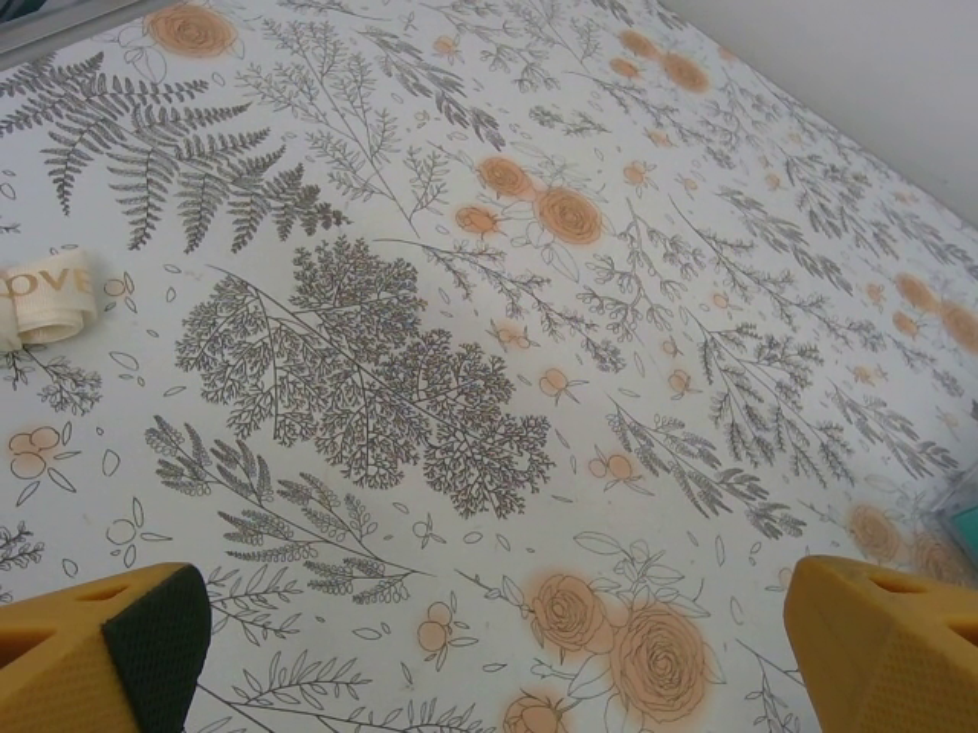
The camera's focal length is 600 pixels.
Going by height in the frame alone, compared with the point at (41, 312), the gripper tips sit lower.
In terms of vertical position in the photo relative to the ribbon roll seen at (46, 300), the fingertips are further down.
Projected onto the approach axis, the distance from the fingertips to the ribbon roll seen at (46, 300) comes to 5 in.
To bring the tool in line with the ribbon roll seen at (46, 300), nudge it left.
